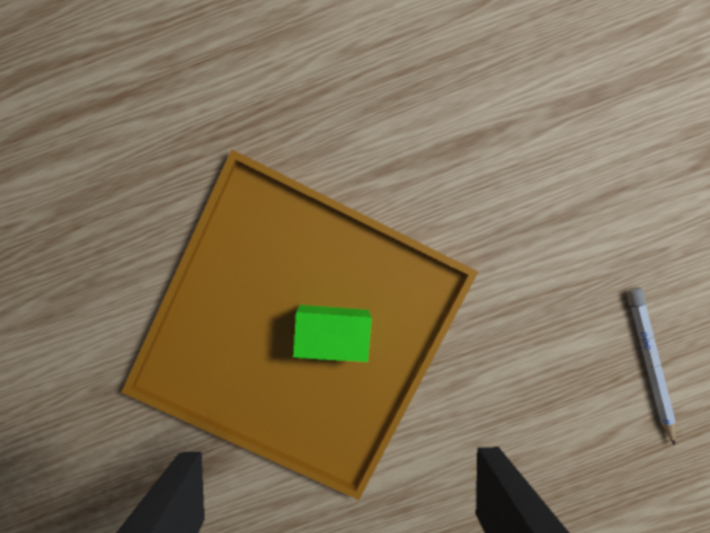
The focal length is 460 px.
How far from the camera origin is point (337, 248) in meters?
0.280

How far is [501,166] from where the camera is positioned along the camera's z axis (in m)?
0.283

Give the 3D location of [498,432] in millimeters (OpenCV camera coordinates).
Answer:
(92, 108, 298)

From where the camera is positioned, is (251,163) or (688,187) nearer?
(251,163)

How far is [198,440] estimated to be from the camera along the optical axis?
29.1 cm

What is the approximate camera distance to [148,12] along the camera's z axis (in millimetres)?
268

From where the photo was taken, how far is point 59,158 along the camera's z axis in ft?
0.894

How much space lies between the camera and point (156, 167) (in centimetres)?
27.5

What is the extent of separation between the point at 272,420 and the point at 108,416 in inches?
4.13

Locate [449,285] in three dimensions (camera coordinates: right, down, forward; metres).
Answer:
(0.058, 0.012, 0.285)

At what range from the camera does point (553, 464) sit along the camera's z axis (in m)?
0.301

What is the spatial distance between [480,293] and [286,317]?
0.400 feet

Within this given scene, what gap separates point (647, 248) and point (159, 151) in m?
0.305

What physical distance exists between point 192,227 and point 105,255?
2.21 inches

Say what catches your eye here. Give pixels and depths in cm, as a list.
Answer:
- tray (248, 317): 28.2 cm
- pencil (652, 360): 28.9 cm
- block (332, 334): 25.9 cm

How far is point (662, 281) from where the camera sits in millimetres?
293

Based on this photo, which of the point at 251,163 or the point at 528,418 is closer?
the point at 251,163
